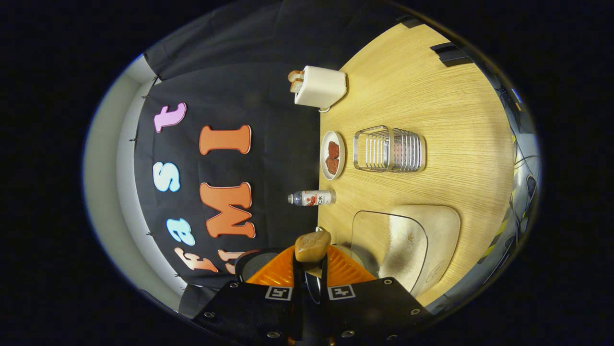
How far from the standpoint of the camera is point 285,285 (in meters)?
0.071

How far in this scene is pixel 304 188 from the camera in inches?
32.96

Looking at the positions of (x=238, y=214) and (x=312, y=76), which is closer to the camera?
(x=312, y=76)

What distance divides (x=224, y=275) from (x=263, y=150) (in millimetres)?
1057

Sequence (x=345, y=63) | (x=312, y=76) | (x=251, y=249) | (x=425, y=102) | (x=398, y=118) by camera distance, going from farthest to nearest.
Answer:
(x=251, y=249) → (x=345, y=63) → (x=312, y=76) → (x=398, y=118) → (x=425, y=102)

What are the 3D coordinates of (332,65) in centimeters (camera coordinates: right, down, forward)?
(13.7, -72.3, 65.5)

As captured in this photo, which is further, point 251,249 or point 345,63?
point 251,249

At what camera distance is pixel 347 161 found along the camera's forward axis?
0.531 metres

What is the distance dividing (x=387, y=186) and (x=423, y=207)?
133 mm

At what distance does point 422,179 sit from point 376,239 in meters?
0.209

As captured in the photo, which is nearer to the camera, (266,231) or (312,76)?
(312,76)

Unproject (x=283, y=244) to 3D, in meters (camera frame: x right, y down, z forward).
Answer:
(-0.152, 0.474, 0.858)

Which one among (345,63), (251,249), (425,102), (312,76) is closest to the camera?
(425,102)

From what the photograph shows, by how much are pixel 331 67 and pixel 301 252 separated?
0.977m

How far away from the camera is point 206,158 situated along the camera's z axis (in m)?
0.680

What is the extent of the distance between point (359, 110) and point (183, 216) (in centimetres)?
107.2

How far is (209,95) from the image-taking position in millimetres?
613

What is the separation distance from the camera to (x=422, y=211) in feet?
0.700

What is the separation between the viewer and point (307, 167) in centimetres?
82.6

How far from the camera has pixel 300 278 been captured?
0.263 ft

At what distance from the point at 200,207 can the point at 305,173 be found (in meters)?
0.645

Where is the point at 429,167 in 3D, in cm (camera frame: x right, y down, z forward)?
(21.9, -1.8, 21.5)

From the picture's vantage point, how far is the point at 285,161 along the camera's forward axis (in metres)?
0.791
